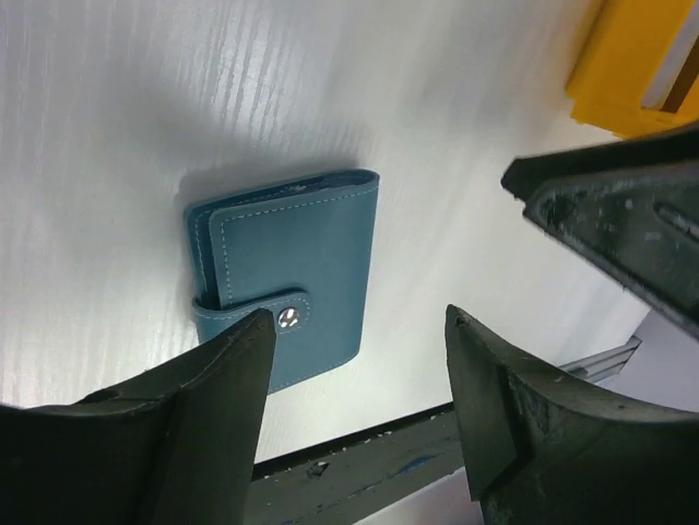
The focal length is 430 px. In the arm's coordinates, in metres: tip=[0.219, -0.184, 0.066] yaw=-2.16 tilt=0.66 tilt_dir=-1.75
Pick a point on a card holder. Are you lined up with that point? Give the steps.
Card holder: pixel (292, 273)
Going straight down, the gripper lands at: (304, 266)
Gap right in the image ≈ -0.005 m
Gap up in the image ≈ -0.001 m
Image right, in the arm's axes = (cos(yaw), sin(yaw)) = (cos(-2.16), sin(-2.16)) = (-0.556, -0.831)
Image up, in the arm's axes = (-sin(yaw), cos(yaw)) = (0.831, -0.556)
Move = gap right × image right + gap up × image up = -0.005 × (-0.556, -0.831) + (-0.001) × (0.831, -0.556) = (0.002, 0.005) m
Goal = tip + move = (0.219, -0.184) + (0.002, 0.005) = (0.221, -0.179) m
Distance to move = √(0.002² + 0.005²) = 0.005 m
Lined up (within 0.02 m)? 0.005 < 0.02, so yes
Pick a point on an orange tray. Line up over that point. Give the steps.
Orange tray: pixel (634, 66)
Going straight down, the gripper lands at: (304, 266)
Gap right in the image ≈ 0.192 m
Gap up in the image ≈ 0.055 m
Image right, in the arm's axes = (cos(yaw), sin(yaw)) = (cos(-2.16), sin(-2.16)) = (-0.556, -0.831)
Image up, in the arm's axes = (-sin(yaw), cos(yaw)) = (0.831, -0.556)
Move = gap right × image right + gap up × image up = 0.192 × (-0.556, -0.831) + 0.055 × (0.831, -0.556) = (-0.061, -0.190) m
Goal = tip + move = (0.219, -0.184) + (-0.061, -0.190) = (0.158, -0.374) m
Distance to move = √((-0.061)² + (-0.190)²) = 0.200 m
Lined up to begin with (within 0.02 m)? 0.200 ≥ 0.02, so no
